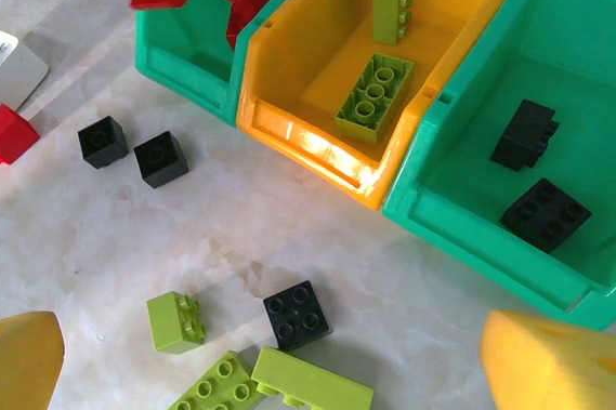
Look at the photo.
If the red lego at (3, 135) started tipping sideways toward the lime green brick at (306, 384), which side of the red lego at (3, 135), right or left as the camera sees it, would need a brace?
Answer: Right.
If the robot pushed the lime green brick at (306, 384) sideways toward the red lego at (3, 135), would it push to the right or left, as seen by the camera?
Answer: Left.
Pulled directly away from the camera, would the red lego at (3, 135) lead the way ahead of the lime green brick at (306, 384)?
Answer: Yes.
